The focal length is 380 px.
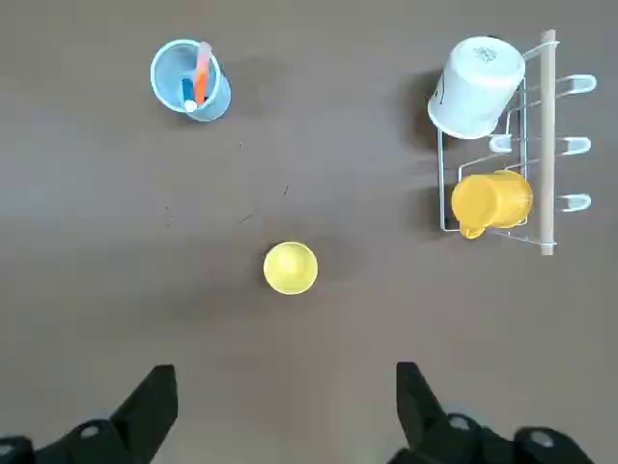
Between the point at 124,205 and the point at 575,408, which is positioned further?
the point at 575,408

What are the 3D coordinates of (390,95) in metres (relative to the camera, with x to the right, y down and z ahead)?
(0.123, -0.212, 0.570)

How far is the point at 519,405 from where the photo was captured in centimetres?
64.7

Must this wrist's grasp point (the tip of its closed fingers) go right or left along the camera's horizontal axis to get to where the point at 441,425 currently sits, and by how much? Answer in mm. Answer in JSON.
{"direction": "right", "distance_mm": 42}

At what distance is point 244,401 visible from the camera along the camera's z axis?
650 millimetres

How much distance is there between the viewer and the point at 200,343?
0.633 metres

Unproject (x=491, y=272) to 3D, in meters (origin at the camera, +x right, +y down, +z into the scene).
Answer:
(0.297, 0.063, 0.611)

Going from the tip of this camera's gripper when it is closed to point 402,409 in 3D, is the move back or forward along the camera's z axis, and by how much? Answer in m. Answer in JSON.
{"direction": "back", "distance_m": 0.027}

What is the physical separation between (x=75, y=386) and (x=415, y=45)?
793mm

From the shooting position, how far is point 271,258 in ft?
1.912

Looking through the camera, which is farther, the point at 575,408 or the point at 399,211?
the point at 575,408

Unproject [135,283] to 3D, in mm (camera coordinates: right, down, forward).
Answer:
(-289, 83, 617)

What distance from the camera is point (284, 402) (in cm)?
64.9

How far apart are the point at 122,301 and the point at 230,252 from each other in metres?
0.202

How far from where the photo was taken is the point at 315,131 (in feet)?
1.900

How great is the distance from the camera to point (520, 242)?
0.604 metres

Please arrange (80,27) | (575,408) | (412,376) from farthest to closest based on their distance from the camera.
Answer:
(575,408) > (80,27) > (412,376)

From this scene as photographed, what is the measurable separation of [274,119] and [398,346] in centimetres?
42.4

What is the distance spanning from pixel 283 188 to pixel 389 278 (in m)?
0.228

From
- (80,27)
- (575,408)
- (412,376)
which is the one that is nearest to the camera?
(412,376)

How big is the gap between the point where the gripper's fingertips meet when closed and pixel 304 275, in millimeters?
425

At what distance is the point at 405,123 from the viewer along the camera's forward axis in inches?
22.69

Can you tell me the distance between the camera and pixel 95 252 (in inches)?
23.98

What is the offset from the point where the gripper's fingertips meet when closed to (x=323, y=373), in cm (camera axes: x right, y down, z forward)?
(3.0, 18.6, 48.5)

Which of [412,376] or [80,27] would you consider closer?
[412,376]

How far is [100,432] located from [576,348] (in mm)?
750

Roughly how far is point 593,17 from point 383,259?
18.58 inches
